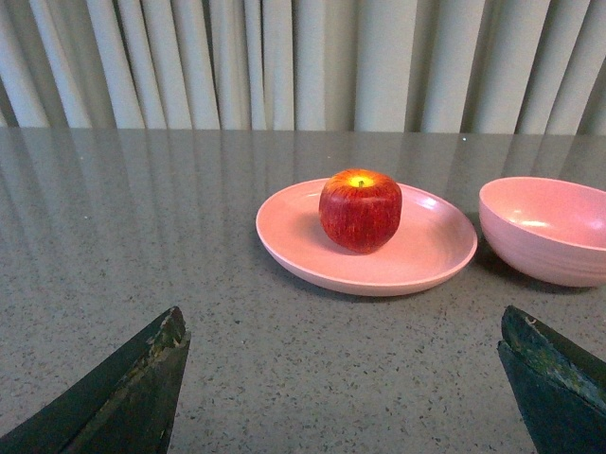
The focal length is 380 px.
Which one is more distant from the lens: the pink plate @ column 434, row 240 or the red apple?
The pink plate.
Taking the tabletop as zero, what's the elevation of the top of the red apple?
0.068 metres.
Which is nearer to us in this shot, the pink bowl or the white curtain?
The pink bowl.
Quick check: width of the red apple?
0.067 metres.
